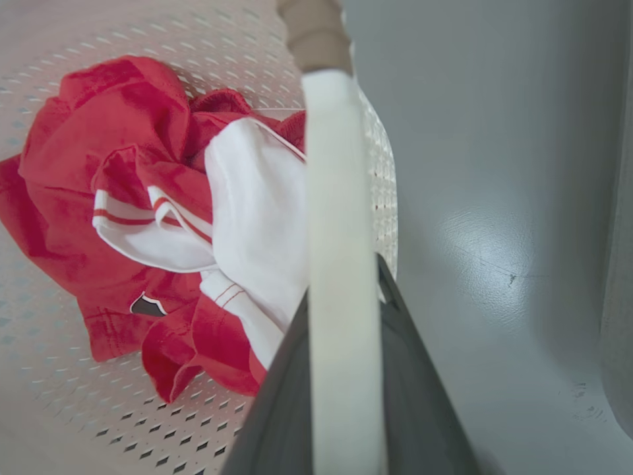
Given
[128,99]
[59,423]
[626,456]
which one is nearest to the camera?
[128,99]

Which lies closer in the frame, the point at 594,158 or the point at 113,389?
the point at 113,389

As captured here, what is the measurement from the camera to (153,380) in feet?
0.667

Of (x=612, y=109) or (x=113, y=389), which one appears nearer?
(x=113, y=389)

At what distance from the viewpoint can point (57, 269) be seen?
0.205 meters

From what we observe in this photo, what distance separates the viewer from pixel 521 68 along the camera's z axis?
1.135 feet

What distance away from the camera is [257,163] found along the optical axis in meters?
0.138

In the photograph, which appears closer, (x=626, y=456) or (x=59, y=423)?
(x=59, y=423)

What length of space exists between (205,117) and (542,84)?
0.370m

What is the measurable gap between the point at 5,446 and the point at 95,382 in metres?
0.052

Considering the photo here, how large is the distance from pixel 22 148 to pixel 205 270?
0.503 ft

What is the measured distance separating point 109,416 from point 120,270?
0.089 m

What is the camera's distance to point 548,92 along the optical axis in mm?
336

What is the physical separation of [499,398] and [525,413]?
0.105ft

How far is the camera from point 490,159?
35.9 centimetres

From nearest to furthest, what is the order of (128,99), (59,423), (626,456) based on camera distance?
(128,99) < (59,423) < (626,456)

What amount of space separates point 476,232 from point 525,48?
0.217 metres

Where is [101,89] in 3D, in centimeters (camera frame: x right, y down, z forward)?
(-11.3, -7.8, 17.5)

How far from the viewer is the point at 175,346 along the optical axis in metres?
0.203

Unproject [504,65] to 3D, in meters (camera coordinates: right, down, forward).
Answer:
(0.217, -0.199, 0.352)

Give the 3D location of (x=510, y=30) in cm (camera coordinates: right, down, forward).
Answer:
(22.4, -24.0, 34.9)

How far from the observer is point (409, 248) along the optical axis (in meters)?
0.395

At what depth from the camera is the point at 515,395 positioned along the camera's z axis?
35.4 centimetres
